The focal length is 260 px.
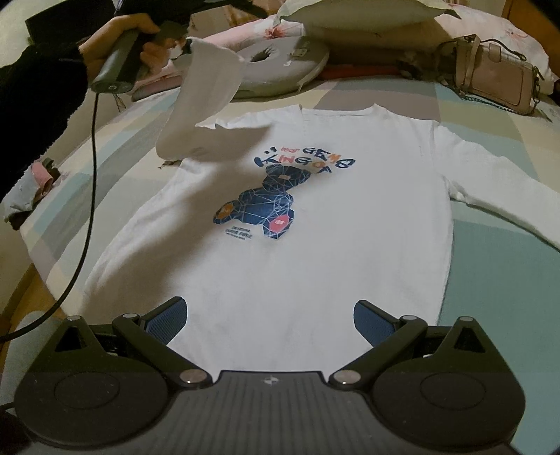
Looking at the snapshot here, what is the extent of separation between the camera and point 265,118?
0.46m

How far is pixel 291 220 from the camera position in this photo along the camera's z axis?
0.27 meters

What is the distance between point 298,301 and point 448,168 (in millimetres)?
246

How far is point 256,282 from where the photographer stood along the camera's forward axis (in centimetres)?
23.5

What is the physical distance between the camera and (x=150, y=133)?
632 mm

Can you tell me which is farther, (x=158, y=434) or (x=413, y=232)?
(x=413, y=232)

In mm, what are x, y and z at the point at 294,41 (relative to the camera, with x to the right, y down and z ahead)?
(67, -553, 568)

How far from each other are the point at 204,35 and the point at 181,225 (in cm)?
278.0

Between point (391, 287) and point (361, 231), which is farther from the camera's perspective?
point (361, 231)

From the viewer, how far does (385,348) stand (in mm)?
67

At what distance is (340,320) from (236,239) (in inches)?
5.47

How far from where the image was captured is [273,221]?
10.96 inches

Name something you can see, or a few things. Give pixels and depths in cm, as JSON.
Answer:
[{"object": "white long-sleeved shirt", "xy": [315, 217], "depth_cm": 26.5}]

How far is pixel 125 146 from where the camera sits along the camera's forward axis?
63.9 cm

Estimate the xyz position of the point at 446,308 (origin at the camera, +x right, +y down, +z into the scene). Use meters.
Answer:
(0.140, 0.054, 0.168)

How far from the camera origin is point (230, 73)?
350 mm

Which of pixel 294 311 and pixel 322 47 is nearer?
pixel 294 311

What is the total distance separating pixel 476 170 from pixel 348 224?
0.20 metres
